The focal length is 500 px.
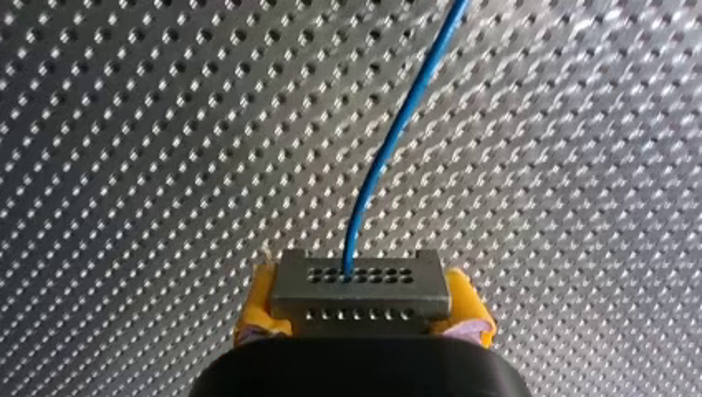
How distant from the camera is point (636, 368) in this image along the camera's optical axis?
482 millimetres

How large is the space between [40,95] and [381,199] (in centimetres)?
23.3

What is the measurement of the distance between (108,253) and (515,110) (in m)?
0.321

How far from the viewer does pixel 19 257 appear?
39.4cm

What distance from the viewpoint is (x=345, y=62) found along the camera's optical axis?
306 millimetres

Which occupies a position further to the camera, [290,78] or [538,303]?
[538,303]

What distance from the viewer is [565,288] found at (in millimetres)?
420

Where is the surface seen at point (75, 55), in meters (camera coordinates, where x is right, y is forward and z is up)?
(-0.167, 0.301, 0.095)

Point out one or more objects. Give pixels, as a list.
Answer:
- connector (360, 280)
- cable (389, 141)

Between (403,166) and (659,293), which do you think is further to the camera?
(659,293)

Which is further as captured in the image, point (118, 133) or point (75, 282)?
point (75, 282)

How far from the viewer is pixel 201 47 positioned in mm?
299

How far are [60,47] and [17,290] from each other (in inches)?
8.95

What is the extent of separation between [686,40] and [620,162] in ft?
0.282

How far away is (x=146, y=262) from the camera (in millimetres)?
403

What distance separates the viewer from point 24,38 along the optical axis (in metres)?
0.295

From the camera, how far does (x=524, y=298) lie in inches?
16.79

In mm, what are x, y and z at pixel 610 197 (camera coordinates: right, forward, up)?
(188, 366, 11)
